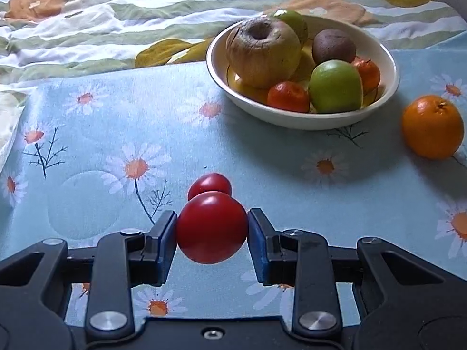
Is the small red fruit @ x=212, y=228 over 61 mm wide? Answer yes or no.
No
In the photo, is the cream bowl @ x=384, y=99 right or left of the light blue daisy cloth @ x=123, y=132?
right
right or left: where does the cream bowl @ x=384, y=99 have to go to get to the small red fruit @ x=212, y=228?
left
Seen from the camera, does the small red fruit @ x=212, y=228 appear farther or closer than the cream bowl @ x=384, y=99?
closer
